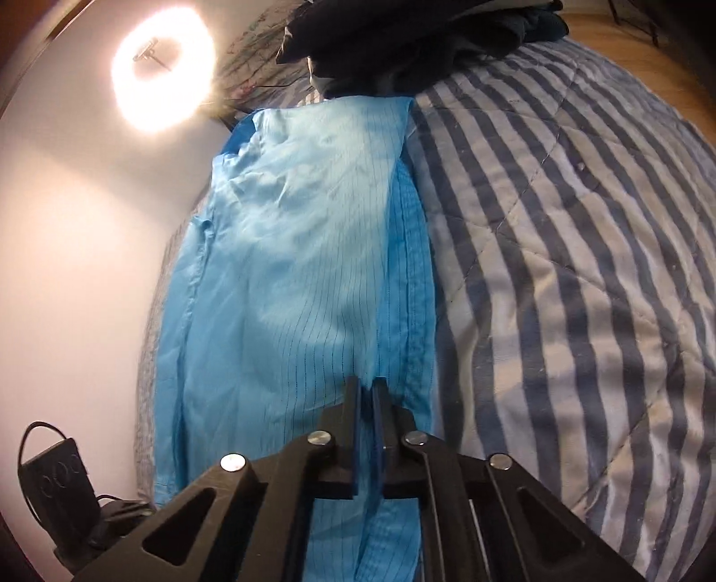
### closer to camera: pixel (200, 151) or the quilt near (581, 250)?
The quilt near (581, 250).

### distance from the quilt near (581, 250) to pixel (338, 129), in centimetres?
Approximately 24.0 cm.

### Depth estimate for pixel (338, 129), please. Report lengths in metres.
Approximately 0.233 m.

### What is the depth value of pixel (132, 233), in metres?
Approximately 0.600 m.

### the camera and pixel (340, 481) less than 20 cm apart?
Yes.

